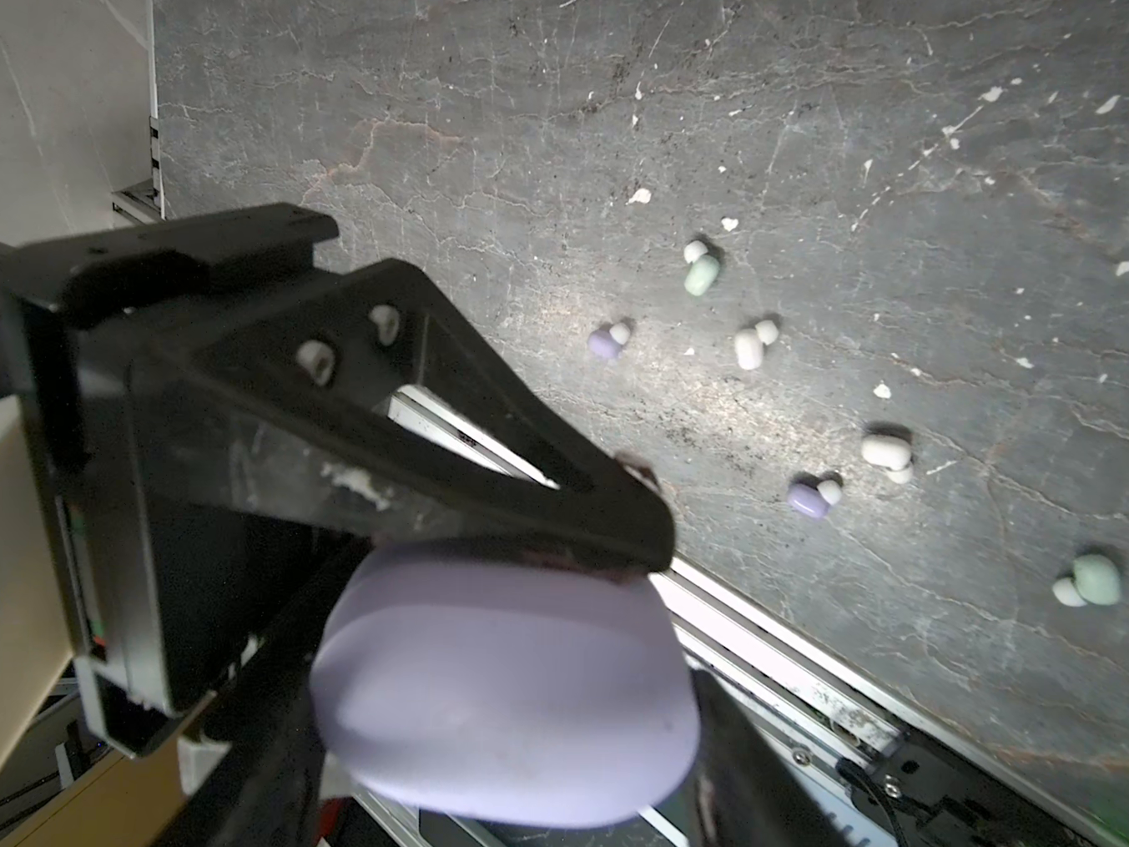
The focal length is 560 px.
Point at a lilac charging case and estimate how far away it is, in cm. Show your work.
Position in the image: (508, 697)
Opposite edges: (312, 669), (698, 716)
Size in pixels = √((698 - 312)² + (716 - 669)²) = 389 px
Physical size ≈ 5.8 cm
Distance = focal length · physical size / size in pixels = 560 · 5.8 / 389 = 8.3 cm
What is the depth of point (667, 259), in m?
0.33
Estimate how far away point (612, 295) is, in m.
0.35
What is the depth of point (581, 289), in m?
0.36
